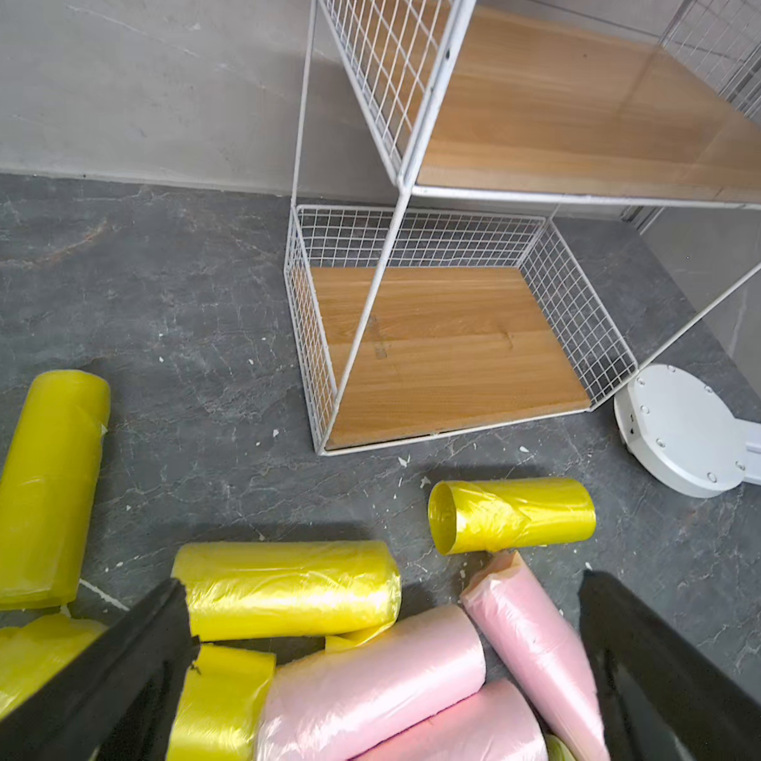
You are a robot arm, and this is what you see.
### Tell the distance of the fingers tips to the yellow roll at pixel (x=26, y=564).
24.6cm

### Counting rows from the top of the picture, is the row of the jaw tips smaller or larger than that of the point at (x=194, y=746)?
smaller

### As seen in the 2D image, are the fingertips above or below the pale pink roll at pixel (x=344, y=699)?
above

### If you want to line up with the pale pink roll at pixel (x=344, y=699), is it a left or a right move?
left

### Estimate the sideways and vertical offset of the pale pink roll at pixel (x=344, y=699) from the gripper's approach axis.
2.3cm to the left / 17.0cm down

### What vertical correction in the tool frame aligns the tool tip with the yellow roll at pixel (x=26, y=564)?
10.9cm down

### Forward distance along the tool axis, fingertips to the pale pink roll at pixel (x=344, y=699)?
6.8cm

